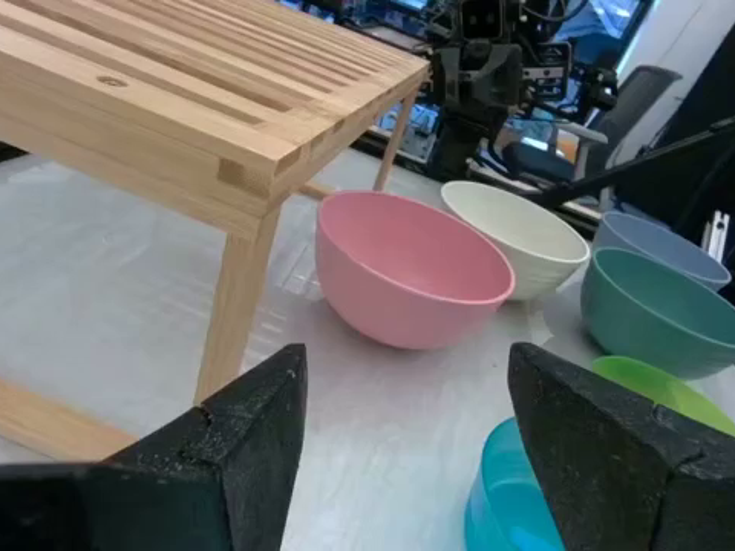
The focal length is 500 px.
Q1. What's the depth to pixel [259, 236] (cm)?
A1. 15 cm

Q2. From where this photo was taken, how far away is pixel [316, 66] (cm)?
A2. 26 cm

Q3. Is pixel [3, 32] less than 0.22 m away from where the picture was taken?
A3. yes

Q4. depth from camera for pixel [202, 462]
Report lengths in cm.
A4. 6 cm

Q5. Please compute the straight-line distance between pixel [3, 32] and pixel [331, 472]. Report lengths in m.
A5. 0.24 m

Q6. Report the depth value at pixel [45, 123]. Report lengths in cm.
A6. 15 cm

